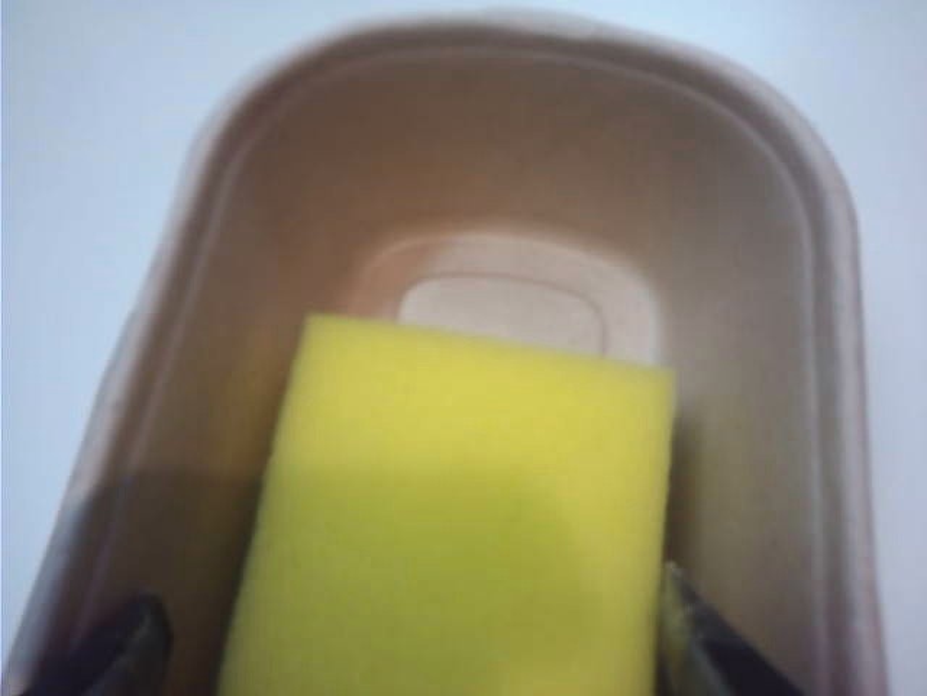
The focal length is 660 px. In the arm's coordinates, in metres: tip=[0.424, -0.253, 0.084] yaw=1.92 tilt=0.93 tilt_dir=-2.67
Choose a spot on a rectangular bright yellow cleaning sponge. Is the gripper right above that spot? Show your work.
Rectangular bright yellow cleaning sponge: pixel (458, 540)
Where the gripper would land: (421, 615)
Gap right in the image ≈ 0.005 m
Gap up in the image ≈ 0.011 m
Image right, in the arm's axes = (cos(yaw), sin(yaw)) = (cos(1.92), sin(1.92)) = (-0.342, 0.940)
Image up, in the arm's axes = (-sin(yaw), cos(yaw)) = (-0.940, -0.342)
Move = gap right × image right + gap up × image up = 0.005 × (-0.342, 0.940) + 0.011 × (-0.940, -0.342) = (-0.012, 0.001) m
Target = tip + move = (0.424, -0.253) + (-0.012, 0.001) = (0.412, -0.252) m
Distance to move = √((-0.012)² + 0.001²) = 0.012 m
Lined up (within 0.02 m)? 0.012 < 0.02, so yes
